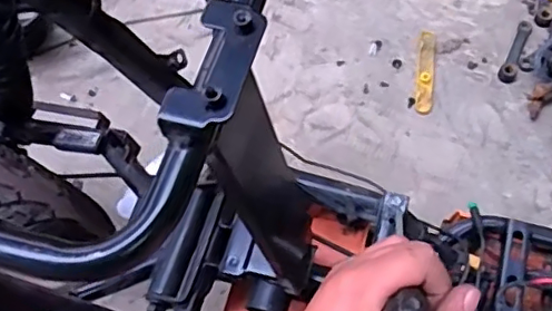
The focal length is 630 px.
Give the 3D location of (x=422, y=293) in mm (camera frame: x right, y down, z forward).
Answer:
(81, 76, 348)

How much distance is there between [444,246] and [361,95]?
46.5 cm

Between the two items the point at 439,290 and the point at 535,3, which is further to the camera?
the point at 535,3

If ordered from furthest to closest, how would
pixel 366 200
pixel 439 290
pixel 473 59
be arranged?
pixel 473 59 > pixel 366 200 > pixel 439 290

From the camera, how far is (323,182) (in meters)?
0.670

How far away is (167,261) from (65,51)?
0.617 m

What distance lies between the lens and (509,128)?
99.7 cm

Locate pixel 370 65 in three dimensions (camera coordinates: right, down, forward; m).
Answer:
(0.161, -0.154, 1.072)

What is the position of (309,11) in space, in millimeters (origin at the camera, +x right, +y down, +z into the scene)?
(61, -256, 1119)

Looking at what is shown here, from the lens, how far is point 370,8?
112.4cm

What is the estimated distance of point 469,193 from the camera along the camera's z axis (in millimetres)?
955

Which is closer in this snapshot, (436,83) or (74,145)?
(74,145)

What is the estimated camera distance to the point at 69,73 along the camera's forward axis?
109.4 centimetres

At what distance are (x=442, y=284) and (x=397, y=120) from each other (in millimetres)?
685

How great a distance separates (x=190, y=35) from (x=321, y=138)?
31.2 cm

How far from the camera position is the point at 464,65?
1.053 metres

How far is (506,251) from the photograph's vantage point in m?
0.616

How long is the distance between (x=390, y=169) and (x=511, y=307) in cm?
40.6

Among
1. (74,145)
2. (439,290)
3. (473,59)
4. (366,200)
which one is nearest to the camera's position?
(439,290)

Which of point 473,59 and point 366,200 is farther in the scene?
point 473,59

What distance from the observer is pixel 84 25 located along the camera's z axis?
1.671ft

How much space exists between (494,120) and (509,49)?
147mm

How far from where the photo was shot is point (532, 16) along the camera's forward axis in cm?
108.7
